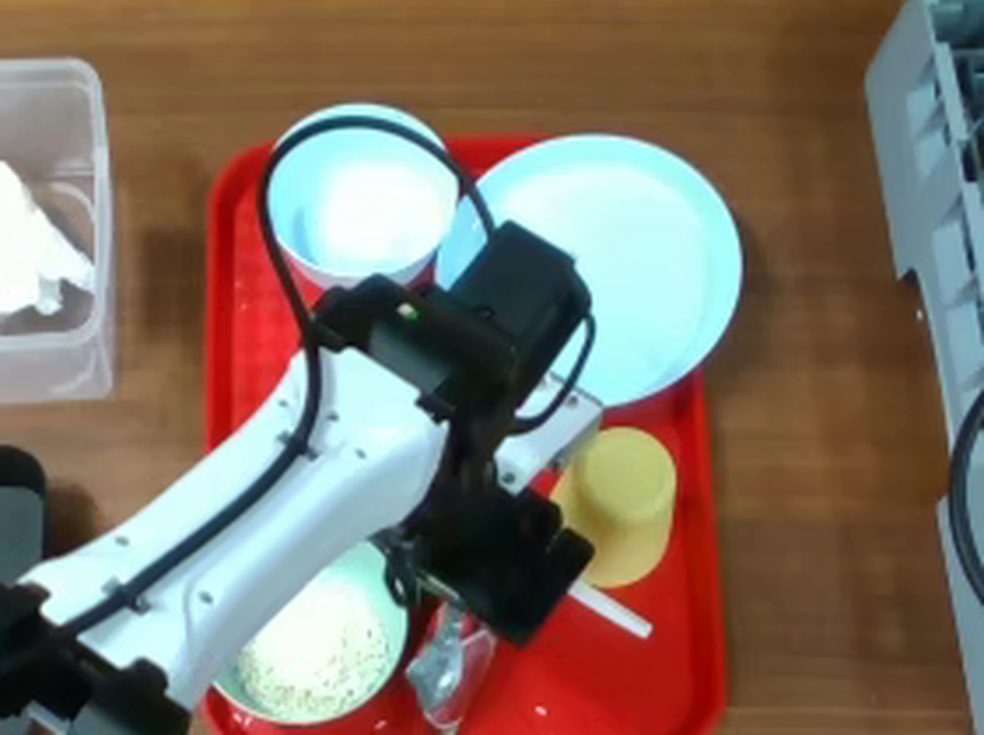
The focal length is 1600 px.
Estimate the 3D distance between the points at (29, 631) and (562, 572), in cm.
36.4
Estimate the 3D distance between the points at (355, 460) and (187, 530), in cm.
7.3
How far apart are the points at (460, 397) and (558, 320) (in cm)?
13.1
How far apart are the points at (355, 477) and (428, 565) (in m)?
0.220
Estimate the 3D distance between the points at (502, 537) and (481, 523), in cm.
2.5
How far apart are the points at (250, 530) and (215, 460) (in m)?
0.033
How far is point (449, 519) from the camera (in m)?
0.728
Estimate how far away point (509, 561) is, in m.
0.774
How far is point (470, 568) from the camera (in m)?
0.776
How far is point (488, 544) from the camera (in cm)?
77.8
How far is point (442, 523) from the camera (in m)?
0.729
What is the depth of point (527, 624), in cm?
78.4
